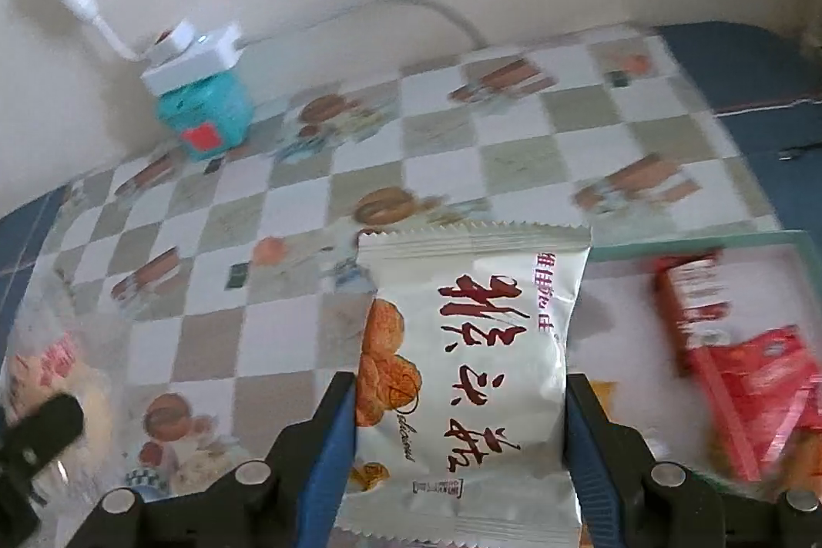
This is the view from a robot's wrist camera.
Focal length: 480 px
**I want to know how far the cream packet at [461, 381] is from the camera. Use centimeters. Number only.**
10.9

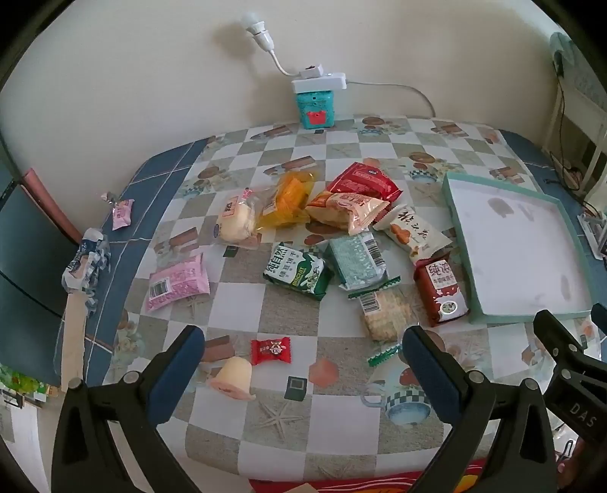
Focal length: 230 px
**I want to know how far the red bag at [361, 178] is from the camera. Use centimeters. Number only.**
29.3

